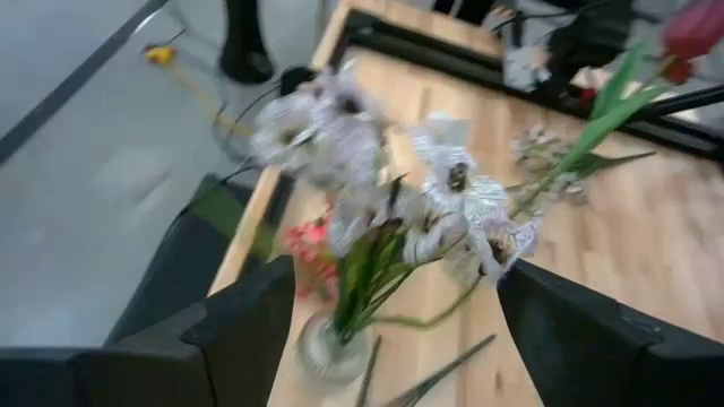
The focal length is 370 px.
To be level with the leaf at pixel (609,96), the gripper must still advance 20.9 cm.
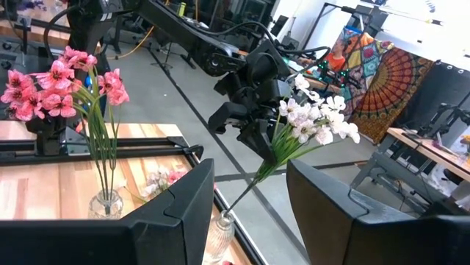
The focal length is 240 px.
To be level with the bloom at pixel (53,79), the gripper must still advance 21.1 cm.
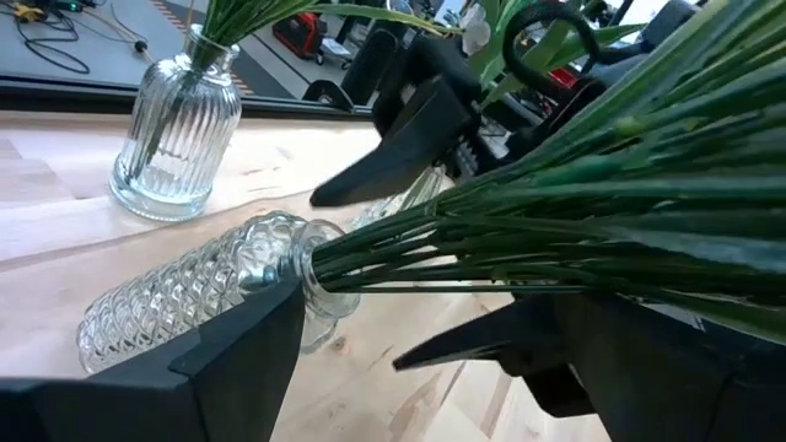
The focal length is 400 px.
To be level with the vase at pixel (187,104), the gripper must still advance 16.4 cm.
